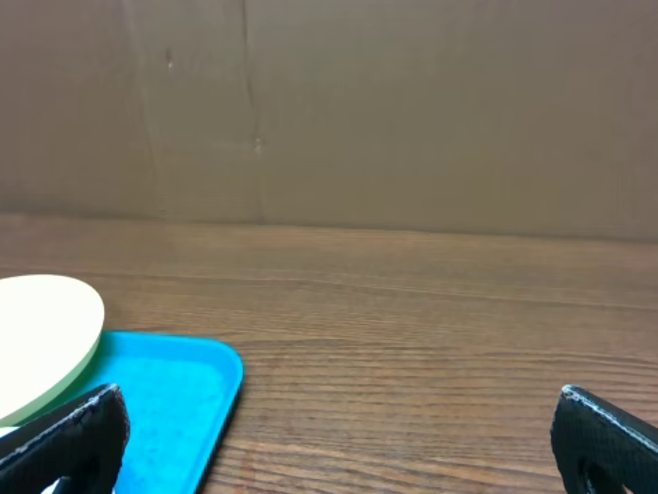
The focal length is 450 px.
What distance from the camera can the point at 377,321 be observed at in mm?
437

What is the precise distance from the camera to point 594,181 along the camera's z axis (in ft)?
1.863

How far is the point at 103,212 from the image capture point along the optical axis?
2.228 ft

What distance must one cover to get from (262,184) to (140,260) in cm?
18.9

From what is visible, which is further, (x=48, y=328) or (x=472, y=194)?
(x=472, y=194)

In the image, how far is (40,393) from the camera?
1.024 feet

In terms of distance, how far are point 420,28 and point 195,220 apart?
404mm

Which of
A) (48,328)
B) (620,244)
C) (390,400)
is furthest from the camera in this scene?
(620,244)

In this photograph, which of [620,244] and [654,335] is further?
[620,244]

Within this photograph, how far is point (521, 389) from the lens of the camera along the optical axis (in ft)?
1.151

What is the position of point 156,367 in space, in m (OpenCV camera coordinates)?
(-0.143, 0.100, 0.371)

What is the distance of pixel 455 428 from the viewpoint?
31.6 cm

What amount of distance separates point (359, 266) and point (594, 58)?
0.362 metres

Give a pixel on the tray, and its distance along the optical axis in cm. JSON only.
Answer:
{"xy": [177, 391], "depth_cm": 34.6}

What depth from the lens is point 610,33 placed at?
487 millimetres

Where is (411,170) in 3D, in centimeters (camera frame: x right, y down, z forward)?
(11.1, -10.1, 59.2)

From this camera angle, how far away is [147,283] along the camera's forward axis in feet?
1.663

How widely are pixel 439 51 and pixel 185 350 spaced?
42.8cm
